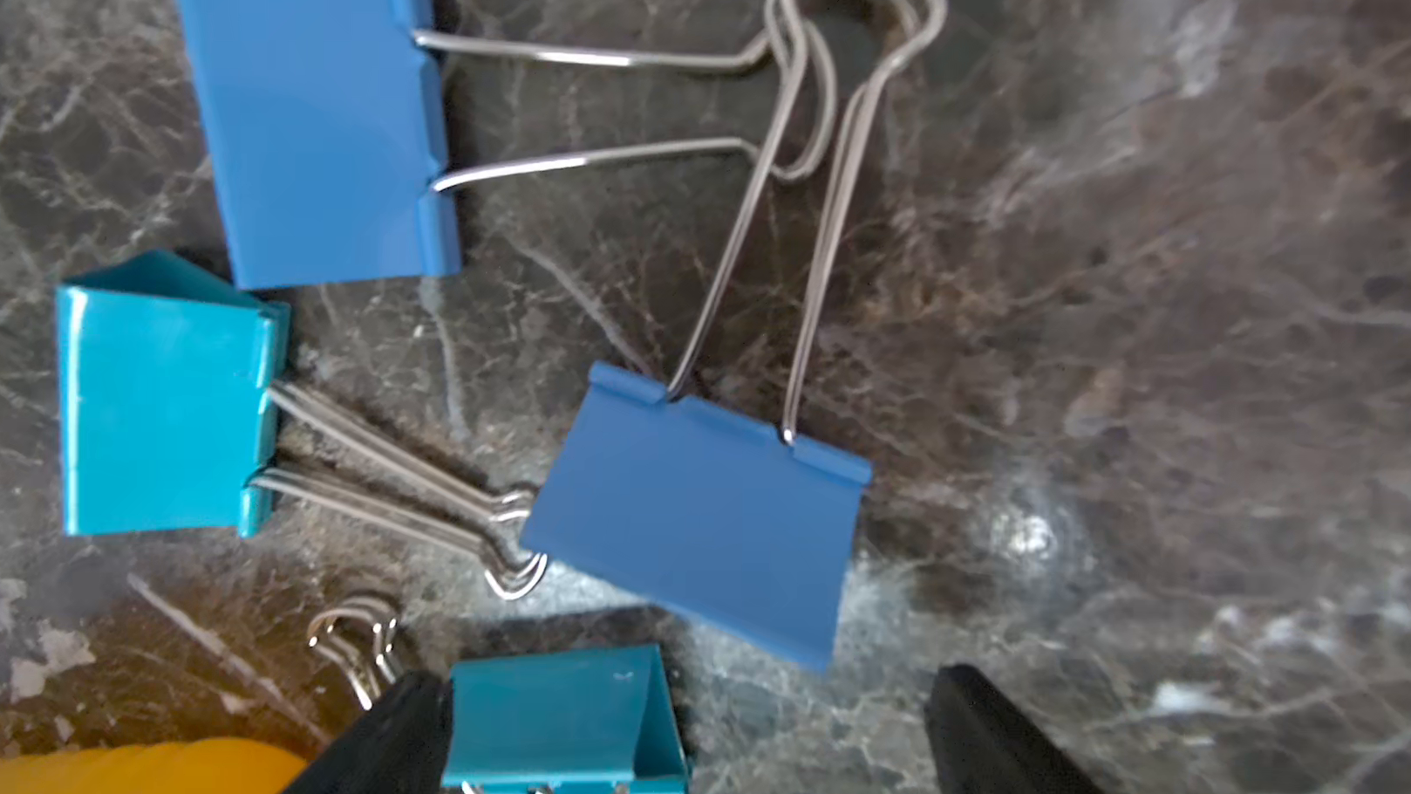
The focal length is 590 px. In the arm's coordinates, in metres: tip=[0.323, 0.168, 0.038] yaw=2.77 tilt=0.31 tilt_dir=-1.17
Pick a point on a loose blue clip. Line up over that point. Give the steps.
Loose blue clip: pixel (702, 516)
Where the gripper would land: (711, 605)
Offset right in the image ≈ 0.001 m
Offset up in the image ≈ 0.028 m
Image right, in the arm's axes = (cos(yaw), sin(yaw)) = (cos(2.77), sin(2.77)) = (-0.932, 0.363)
Image up, in the arm's axes = (-sin(yaw), cos(yaw)) = (-0.363, -0.932)
Move = offset right × image right + offset up × image up = 0.001 × (-0.932, 0.363) + 0.028 × (-0.363, -0.932) = (-0.011, -0.026) m
Goal = tip + move = (0.323, 0.168) + (-0.011, -0.026) = (0.312, 0.142) m
Length of the move = √((-0.011)² + (-0.026)²) = 0.028 m
Already lined up (within 0.02 m)? 0.028 ≥ 0.02, so no
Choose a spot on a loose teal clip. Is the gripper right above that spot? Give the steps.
Loose teal clip: pixel (565, 719)
Where the gripper would land: (711, 605)
Offset right in the image ≈ -0.027 m
Offset up in the image ≈ -0.019 m
Image right, in the arm's axes = (cos(yaw), sin(yaw)) = (cos(2.77), sin(2.77)) = (-0.932, 0.363)
Image up, in the arm's axes = (-sin(yaw), cos(yaw)) = (-0.363, -0.932)
Move = offset right × image right + offset up × image up = -0.027 × (-0.932, 0.363) + (-0.019) × (-0.363, -0.932) = (0.032, 0.008) m
Goal = tip + move = (0.323, 0.168) + (0.032, 0.008) = (0.355, 0.176) m
Length of the move = √(0.032² + 0.008²) = 0.033 m
Lined up (within 0.02 m)? 0.033 ≥ 0.02, so no
